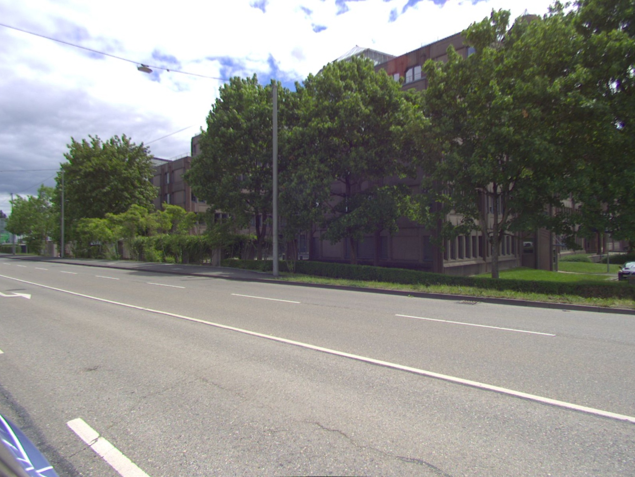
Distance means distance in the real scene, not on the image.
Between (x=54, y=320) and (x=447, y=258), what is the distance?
969 inches

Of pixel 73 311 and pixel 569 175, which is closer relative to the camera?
pixel 73 311

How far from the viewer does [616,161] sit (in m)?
15.0

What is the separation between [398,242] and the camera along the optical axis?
2958 cm

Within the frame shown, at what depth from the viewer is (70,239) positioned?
151ft

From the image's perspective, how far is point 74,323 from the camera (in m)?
7.72

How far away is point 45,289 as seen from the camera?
1442 cm

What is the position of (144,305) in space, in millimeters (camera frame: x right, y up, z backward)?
(-4355, -1649, -10107)

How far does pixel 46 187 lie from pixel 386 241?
182 ft

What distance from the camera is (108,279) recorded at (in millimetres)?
19368

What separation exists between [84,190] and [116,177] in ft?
12.3

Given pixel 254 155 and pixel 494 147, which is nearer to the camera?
pixel 494 147

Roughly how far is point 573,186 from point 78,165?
4869 centimetres

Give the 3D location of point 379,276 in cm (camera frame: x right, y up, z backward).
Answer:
(316, -188, -2005)

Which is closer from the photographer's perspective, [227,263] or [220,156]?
[220,156]

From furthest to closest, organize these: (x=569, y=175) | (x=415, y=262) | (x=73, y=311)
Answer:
(x=415, y=262) → (x=569, y=175) → (x=73, y=311)

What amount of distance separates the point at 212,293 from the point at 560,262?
42553mm

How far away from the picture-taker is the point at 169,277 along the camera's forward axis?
2092 cm

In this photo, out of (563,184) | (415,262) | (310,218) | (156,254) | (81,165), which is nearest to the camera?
(563,184)

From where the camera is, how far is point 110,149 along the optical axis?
154ft

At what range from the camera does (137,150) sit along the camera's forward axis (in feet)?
160

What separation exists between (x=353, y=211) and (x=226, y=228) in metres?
9.37

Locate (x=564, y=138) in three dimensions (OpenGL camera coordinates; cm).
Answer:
(977, 384, -1539)
